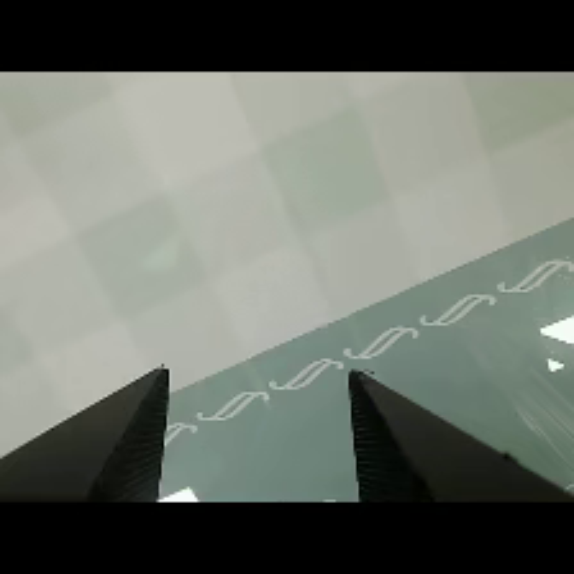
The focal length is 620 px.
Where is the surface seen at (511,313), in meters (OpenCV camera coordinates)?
(0.104, 0.007, 0.264)

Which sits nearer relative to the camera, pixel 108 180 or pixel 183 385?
pixel 108 180

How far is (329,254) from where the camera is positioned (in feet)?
0.809

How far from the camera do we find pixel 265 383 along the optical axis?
0.869 ft

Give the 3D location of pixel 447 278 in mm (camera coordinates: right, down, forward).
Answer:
(74, -8, 255)

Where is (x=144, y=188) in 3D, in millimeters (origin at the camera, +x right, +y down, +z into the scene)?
(-46, -41, 231)

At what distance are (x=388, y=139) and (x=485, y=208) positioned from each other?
0.050 metres

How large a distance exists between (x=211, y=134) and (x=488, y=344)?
0.485 ft

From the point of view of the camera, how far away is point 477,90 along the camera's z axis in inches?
9.01

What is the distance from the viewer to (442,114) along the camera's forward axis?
23.1 cm

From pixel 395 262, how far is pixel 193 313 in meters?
0.085

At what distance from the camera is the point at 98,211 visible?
23.2 centimetres

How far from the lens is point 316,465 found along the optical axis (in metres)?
0.282

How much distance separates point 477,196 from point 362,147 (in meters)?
0.051

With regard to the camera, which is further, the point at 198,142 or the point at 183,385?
the point at 183,385

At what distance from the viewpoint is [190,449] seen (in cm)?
27.3

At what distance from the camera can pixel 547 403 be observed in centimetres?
28.2

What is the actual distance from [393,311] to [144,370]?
10.7 centimetres

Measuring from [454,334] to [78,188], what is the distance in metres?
0.165

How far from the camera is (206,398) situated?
0.265 m
